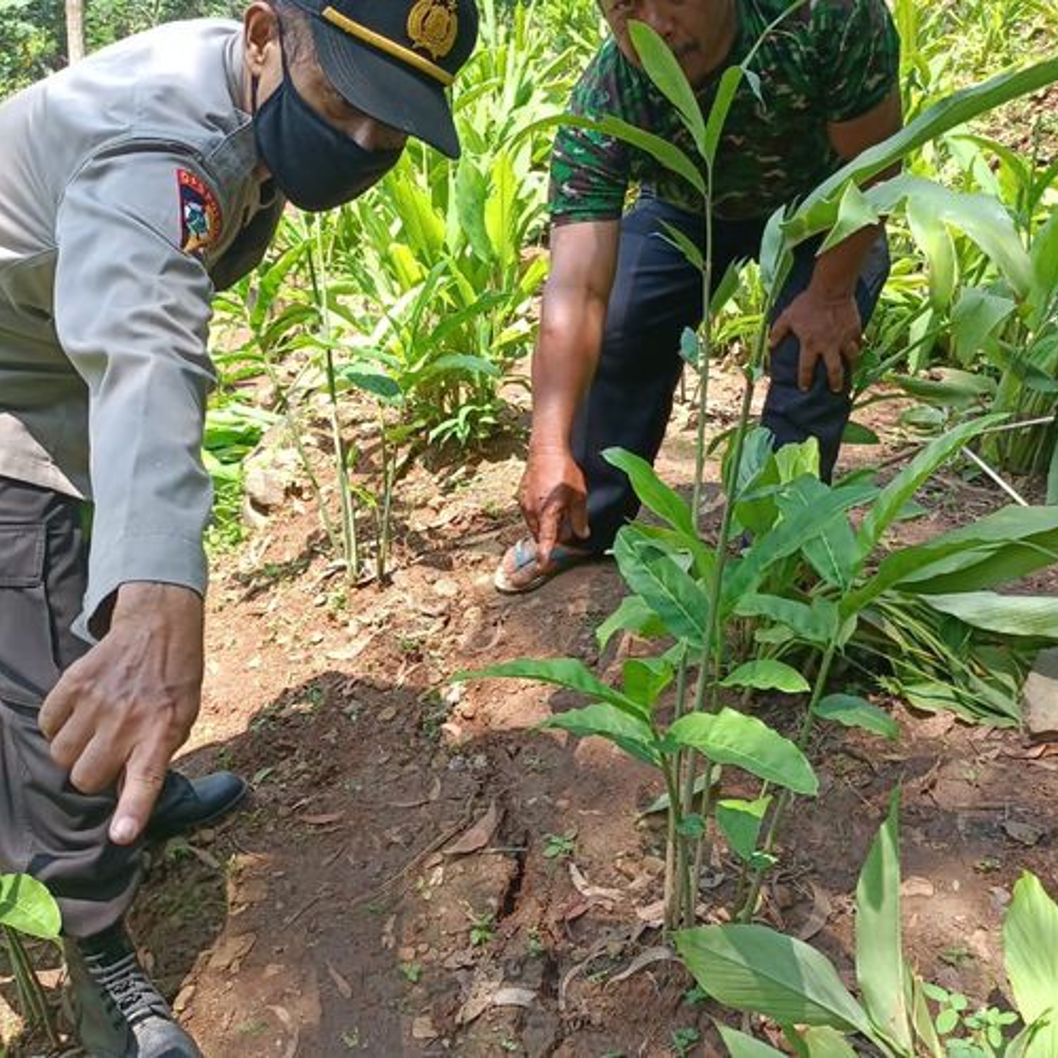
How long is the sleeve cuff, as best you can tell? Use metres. 0.13 metres.
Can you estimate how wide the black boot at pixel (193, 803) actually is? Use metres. 0.09 metres.
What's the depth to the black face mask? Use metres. 1.54 metres.
